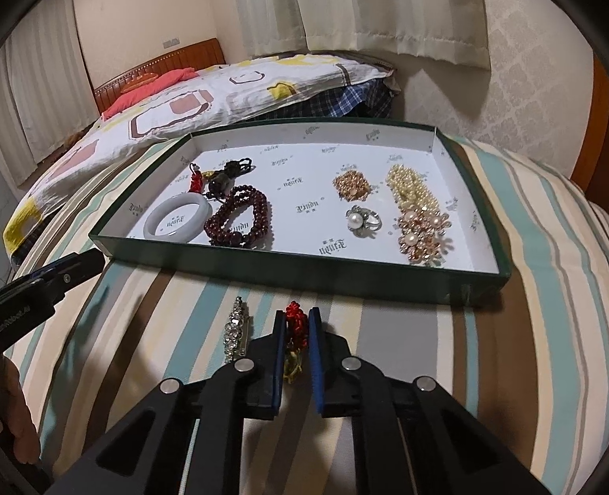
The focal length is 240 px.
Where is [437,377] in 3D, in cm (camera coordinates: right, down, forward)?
(7.1, 6.7, 10.0)

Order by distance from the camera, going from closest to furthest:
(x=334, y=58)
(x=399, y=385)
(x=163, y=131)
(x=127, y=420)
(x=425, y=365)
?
(x=127, y=420)
(x=399, y=385)
(x=425, y=365)
(x=163, y=131)
(x=334, y=58)

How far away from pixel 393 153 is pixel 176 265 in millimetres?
248

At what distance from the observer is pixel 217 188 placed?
0.724 feet

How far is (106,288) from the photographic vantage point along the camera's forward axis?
164 millimetres

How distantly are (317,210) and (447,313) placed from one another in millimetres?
124

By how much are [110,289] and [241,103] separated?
2.004ft

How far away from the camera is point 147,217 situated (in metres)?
0.206

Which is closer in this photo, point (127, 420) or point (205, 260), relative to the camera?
point (127, 420)

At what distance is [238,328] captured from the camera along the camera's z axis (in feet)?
0.419

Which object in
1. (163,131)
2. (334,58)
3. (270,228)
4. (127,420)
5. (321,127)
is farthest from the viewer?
(334,58)

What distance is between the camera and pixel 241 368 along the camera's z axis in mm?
73

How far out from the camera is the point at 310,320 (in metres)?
0.111

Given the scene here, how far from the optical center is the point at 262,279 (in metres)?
0.146

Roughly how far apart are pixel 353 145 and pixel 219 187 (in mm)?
163

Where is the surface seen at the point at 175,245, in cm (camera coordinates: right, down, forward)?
(-8.1, -0.2, 13.7)

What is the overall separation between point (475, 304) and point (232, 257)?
0.491 feet

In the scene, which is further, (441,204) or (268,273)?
(441,204)

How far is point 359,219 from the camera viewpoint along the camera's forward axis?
0.539 ft

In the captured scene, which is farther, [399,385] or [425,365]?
[425,365]

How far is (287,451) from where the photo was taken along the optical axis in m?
0.085

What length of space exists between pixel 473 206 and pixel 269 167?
0.203 metres

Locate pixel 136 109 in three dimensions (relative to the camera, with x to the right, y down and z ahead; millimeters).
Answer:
(-750, -645, 772)
